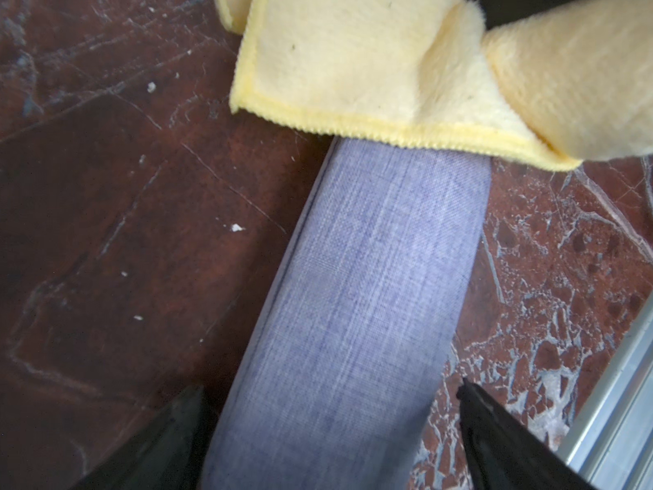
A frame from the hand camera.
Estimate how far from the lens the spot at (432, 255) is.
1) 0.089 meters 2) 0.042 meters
1)
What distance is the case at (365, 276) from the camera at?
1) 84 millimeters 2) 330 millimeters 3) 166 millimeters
1)
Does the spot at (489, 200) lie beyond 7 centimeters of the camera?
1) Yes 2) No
1)
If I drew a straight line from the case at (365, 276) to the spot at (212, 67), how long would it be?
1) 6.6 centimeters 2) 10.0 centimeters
2)
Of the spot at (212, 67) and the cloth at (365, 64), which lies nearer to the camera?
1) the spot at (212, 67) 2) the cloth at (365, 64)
2)
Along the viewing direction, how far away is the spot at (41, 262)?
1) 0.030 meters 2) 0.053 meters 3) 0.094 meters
3)
